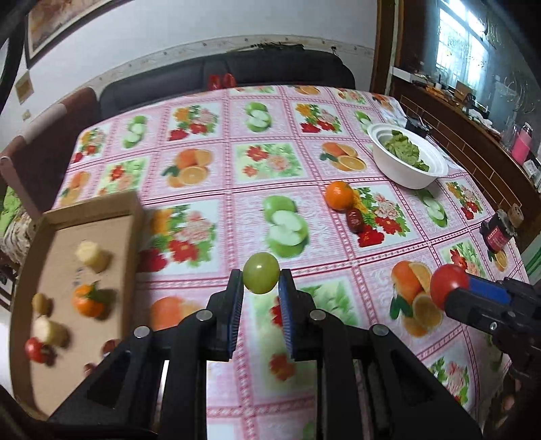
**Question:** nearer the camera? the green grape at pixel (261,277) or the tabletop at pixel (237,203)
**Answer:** the green grape

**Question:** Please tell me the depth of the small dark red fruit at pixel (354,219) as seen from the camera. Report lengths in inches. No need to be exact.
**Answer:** 8 in

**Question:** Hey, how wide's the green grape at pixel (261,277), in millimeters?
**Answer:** 21 mm

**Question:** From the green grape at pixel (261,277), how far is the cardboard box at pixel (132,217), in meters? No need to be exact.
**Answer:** 0.17 m

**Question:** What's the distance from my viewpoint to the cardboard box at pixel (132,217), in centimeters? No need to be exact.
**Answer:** 20 cm

